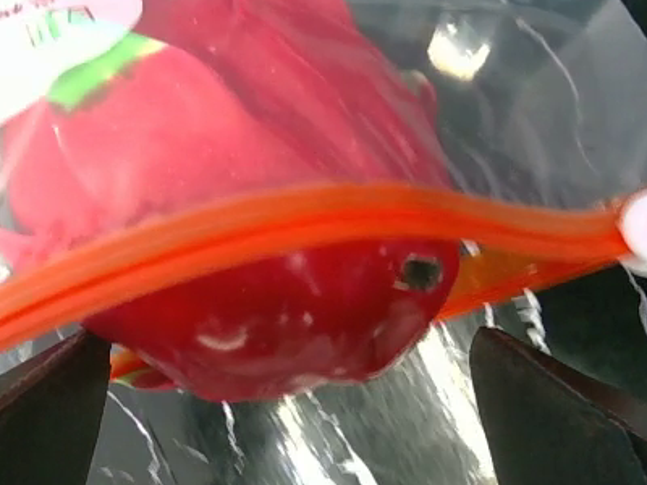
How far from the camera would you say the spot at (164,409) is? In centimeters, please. 23.3
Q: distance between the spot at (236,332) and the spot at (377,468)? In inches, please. 4.3
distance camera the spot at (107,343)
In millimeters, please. 148
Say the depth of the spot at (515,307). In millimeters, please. 172
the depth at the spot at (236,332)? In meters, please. 0.109
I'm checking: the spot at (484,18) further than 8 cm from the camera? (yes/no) Yes
